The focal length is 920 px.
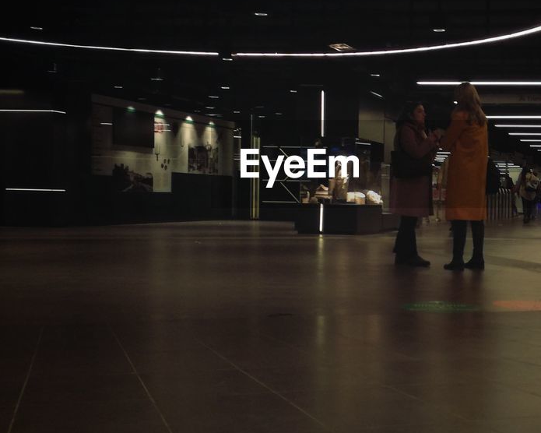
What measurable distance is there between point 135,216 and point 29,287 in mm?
19038

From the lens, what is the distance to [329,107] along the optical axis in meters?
21.4

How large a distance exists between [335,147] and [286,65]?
4398 mm

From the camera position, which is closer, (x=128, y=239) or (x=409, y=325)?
(x=409, y=325)

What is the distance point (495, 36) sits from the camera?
15629 mm

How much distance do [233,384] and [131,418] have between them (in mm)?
666

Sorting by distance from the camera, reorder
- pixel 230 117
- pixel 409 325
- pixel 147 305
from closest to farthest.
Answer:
pixel 409 325 → pixel 147 305 → pixel 230 117

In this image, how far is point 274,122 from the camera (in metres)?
27.9

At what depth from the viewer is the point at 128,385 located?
388cm

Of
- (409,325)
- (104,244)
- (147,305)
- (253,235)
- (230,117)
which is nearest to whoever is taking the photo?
(409,325)

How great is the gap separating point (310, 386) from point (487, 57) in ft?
59.4

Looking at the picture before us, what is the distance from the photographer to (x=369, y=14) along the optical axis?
17.3 metres

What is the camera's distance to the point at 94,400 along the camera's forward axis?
3590 millimetres

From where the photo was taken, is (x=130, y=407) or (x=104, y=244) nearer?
(x=130, y=407)

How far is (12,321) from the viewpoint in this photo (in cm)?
579

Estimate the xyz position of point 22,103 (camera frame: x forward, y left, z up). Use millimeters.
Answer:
(22602, 5942, 2722)

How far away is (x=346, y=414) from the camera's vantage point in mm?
3347

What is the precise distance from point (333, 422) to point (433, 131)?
23.4 ft

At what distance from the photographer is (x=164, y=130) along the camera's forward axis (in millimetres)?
30165

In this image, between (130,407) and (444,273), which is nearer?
(130,407)

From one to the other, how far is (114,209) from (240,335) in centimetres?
2072

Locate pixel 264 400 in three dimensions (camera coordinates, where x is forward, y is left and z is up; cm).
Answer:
(358, 2, -70)

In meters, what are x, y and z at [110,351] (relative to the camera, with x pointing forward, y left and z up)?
(4.70, 0.79, -0.67)
